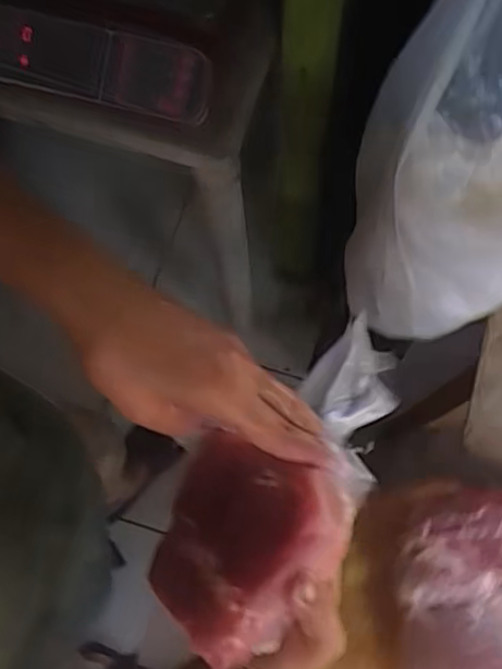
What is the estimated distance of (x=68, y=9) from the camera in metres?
0.784

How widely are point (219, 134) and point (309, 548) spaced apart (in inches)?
22.19

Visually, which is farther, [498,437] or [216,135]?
[216,135]

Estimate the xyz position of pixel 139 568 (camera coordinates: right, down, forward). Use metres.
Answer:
(-0.228, 0.483, 1.377)

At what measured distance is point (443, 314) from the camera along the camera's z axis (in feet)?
1.940

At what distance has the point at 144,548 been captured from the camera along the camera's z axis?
1.381m

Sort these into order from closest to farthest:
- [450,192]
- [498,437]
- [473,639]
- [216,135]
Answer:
[473,639], [450,192], [498,437], [216,135]

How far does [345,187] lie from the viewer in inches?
44.07

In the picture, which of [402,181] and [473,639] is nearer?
[473,639]

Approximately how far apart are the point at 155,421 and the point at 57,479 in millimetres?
174

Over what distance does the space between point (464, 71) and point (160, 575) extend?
1.568ft

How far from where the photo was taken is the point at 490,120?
607mm

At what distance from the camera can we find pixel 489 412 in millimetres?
591

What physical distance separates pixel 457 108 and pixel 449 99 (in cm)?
1.2

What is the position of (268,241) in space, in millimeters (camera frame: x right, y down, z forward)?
(34, -175, 1251)

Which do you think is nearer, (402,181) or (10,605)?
(10,605)

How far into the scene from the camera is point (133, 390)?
36.2cm

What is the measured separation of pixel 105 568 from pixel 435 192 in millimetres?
479

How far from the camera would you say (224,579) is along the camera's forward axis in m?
0.372

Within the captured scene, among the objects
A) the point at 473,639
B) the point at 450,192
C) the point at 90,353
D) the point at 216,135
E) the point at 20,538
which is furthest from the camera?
the point at 216,135

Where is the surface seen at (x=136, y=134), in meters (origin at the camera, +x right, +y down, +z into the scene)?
(-0.138, -0.243, 0.818)

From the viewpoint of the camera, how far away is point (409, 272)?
0.564 m

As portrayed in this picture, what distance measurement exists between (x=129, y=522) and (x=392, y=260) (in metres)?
0.981
